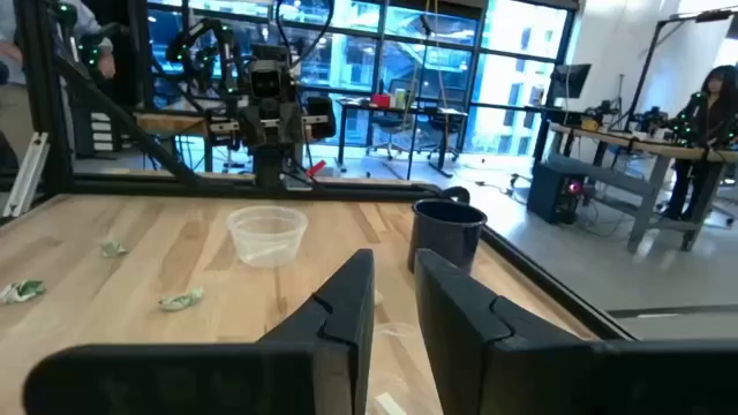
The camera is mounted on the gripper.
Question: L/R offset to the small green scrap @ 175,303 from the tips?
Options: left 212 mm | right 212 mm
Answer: left 212 mm

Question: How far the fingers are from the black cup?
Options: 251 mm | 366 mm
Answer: 366 mm

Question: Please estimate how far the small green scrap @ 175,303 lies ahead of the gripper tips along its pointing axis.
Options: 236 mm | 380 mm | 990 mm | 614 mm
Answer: 236 mm

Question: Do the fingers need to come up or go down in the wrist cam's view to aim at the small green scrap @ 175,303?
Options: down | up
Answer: down

